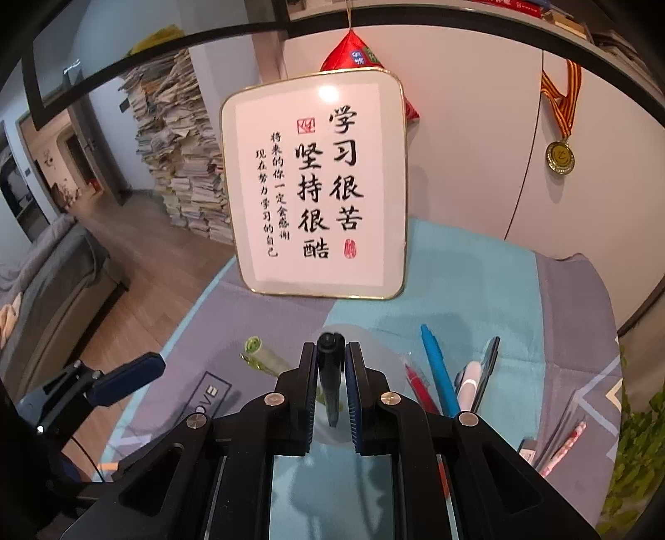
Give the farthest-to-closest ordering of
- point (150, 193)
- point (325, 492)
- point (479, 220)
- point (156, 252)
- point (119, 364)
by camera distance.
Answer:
point (150, 193) > point (156, 252) > point (119, 364) > point (479, 220) > point (325, 492)

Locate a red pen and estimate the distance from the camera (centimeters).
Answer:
(418, 386), 20.2 centimeters

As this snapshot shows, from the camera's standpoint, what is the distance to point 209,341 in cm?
27.5

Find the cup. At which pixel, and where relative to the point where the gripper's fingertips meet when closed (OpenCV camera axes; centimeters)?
(380, 353), offset (4.9, 3.2, 11.3)

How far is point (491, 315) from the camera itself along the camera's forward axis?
0.246 m

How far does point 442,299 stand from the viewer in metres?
0.270

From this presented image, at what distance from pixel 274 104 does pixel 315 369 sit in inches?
9.66

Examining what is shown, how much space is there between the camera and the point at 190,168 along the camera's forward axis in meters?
0.926

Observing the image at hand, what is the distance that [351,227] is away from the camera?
0.250 metres

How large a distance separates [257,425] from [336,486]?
0.168 meters

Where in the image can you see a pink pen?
[565,447]

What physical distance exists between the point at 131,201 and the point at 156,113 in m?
2.011

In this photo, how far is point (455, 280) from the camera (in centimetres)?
28.4

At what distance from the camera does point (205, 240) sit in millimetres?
1308

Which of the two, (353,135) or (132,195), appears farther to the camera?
(132,195)

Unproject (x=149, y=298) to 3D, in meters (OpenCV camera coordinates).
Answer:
(-0.950, 0.079, 1.096)

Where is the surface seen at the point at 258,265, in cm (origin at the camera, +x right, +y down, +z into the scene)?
(-8.4, -2.1, 29.2)

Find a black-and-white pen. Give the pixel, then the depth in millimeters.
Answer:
(478,374), 189 millimeters

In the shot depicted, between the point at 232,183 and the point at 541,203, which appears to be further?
the point at 541,203

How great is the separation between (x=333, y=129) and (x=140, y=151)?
1451mm

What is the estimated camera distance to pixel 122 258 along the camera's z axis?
4.589ft

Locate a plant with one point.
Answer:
[636, 457]

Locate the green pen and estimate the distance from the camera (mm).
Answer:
(260,353), 122 mm
